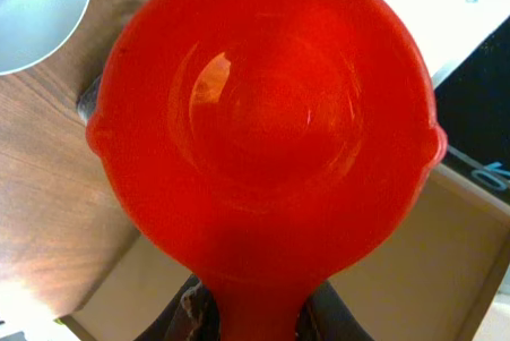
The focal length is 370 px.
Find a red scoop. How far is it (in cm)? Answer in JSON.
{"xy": [267, 138], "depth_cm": 8.5}
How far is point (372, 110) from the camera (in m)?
0.071
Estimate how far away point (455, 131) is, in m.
0.863
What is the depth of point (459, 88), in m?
0.724
